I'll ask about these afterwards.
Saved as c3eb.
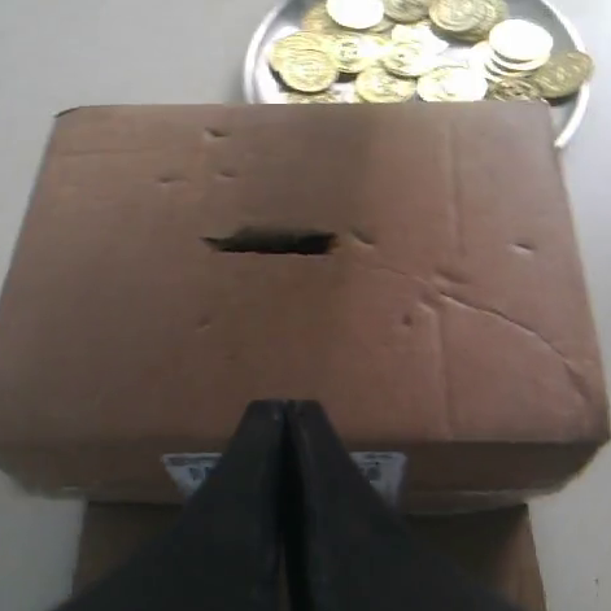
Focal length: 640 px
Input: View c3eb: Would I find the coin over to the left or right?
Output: Right
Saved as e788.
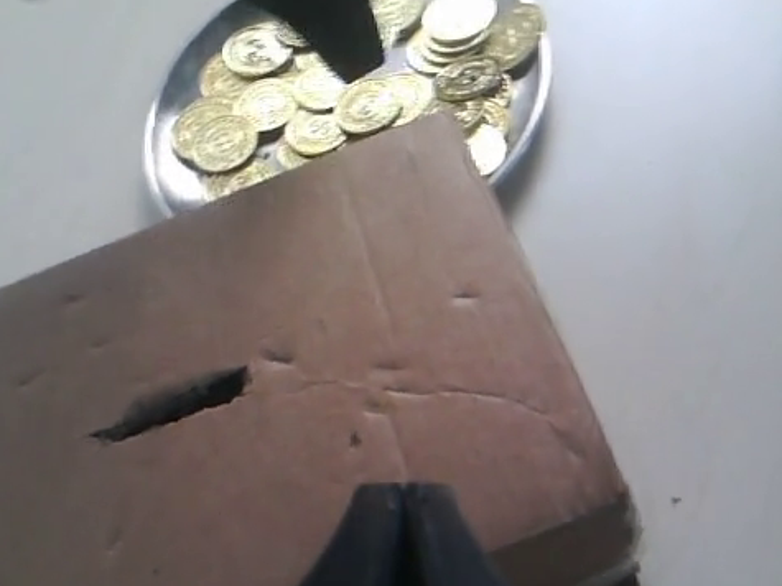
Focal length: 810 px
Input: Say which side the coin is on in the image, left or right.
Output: Left
